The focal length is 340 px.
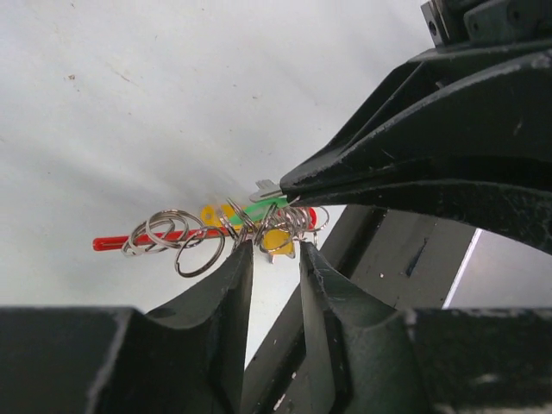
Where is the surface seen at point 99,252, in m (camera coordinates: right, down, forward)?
(-0.133, 0.031, 0.248)

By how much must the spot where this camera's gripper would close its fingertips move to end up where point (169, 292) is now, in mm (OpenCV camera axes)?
(-84, 48, 115)

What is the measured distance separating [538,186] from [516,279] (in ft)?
1.443

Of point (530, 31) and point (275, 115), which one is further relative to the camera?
point (275, 115)

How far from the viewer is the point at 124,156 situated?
0.855 feet

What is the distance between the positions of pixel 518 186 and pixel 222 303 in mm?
79

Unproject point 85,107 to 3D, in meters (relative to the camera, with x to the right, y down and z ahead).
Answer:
(-0.146, -0.077, 0.253)

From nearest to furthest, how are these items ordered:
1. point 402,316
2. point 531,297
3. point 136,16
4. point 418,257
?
point 402,316 < point 136,16 < point 418,257 < point 531,297

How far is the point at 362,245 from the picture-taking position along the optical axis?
0.346 m

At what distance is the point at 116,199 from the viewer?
0.838 feet

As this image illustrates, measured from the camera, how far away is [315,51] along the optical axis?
340 millimetres

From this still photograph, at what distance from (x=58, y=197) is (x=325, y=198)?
20.3 centimetres

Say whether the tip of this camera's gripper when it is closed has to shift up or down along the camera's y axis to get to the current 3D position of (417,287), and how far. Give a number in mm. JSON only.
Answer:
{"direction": "down", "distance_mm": 66}

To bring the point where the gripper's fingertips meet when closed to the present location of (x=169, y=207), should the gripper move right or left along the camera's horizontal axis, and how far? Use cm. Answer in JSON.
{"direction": "left", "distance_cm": 8.6}

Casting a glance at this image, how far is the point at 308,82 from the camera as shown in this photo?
0.334 meters

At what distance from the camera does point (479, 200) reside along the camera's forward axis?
0.097 metres

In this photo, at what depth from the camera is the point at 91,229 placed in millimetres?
247

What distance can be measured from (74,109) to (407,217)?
1.070 feet

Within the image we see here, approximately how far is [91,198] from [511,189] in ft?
0.844

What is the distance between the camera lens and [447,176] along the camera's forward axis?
0.103 metres

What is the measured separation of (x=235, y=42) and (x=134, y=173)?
151mm

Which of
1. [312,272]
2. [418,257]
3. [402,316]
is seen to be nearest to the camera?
[402,316]

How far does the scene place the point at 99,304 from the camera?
0.245 m

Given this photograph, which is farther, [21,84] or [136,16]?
[136,16]

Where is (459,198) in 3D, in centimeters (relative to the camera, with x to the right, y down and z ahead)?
(5.5, -0.3, 10.3)

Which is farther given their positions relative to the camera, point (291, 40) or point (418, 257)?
point (418, 257)

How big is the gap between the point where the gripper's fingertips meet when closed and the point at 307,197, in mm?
27
